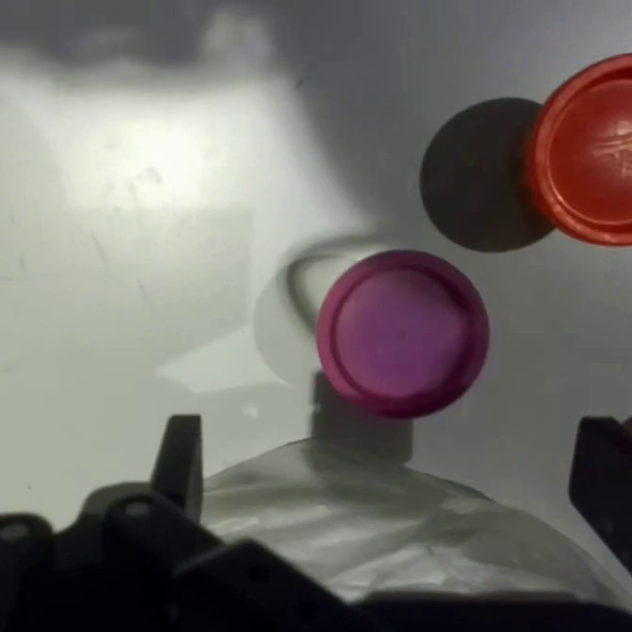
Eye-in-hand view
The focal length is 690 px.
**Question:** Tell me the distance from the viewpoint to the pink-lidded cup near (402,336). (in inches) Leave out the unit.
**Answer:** 8.2

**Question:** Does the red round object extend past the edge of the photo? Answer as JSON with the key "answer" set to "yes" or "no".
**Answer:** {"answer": "yes"}

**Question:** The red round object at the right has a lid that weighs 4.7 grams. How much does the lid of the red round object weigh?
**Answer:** The lid of the red round object weighs 4.7 grams.

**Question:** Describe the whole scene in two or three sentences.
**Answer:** A pale grey surface is seen from above, with a magenta round-topped object near the middle and a red one cut off by the right edge. Dark gripper parts show at the lower left and right, with a crumpled, whitish, see-through material between them. A bright patch of light falls on the upper left, and shadows spread around the round objects.

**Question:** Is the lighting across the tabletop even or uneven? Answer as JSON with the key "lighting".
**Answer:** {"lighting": "uneven"}

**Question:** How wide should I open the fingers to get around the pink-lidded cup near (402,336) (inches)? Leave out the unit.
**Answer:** 2.0

